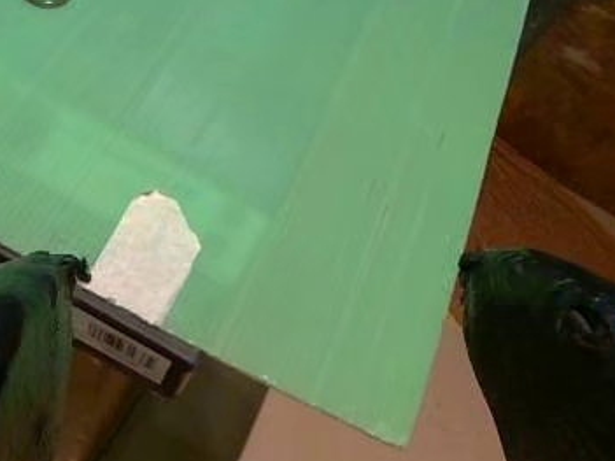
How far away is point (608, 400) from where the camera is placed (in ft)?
0.236

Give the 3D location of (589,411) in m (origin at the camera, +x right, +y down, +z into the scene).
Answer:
(0.028, 0.018, 0.075)

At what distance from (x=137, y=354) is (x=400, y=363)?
10.0cm

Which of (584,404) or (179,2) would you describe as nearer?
(584,404)

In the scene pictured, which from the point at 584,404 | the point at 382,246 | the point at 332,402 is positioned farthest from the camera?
the point at 382,246

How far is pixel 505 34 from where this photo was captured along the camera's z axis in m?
0.406

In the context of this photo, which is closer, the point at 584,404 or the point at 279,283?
the point at 584,404

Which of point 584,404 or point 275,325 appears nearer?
point 584,404

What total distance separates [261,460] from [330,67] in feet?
1.807

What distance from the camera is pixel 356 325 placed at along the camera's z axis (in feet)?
0.924

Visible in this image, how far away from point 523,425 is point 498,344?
0.034 feet

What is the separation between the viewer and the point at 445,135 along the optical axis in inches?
13.79

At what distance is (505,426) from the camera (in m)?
0.095

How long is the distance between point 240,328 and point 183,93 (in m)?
0.114

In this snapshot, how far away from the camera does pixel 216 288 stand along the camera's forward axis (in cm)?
27.1

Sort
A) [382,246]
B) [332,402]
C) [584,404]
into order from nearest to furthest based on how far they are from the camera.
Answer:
[584,404] < [332,402] < [382,246]

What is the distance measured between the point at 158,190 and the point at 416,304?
0.115 m

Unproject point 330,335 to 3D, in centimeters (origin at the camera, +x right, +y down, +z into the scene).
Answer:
(0.8, 4.0, 27.5)

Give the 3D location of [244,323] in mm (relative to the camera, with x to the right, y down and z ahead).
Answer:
(-24, 35, 267)

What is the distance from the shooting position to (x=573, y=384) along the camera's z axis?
0.078 m

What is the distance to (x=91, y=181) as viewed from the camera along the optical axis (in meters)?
0.276

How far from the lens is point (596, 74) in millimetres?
924

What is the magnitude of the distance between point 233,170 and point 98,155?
0.058 m
